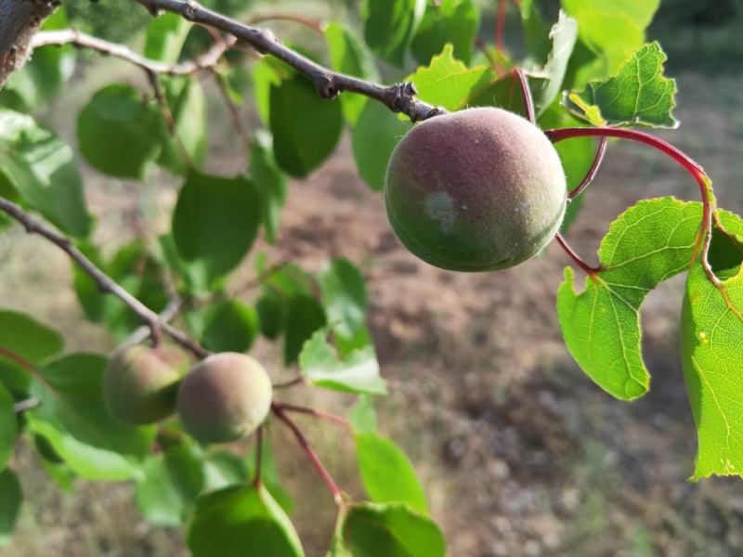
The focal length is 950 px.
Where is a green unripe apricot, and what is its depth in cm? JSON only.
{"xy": [475, 189], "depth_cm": 18.4}
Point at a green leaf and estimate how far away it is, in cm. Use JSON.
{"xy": [624, 291], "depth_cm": 21.5}
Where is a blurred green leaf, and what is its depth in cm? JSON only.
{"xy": [85, 406], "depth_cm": 31.2}
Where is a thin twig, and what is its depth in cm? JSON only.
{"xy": [134, 56], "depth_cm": 29.6}
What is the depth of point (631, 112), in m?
0.21
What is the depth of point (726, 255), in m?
0.20
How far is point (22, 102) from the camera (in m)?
0.31
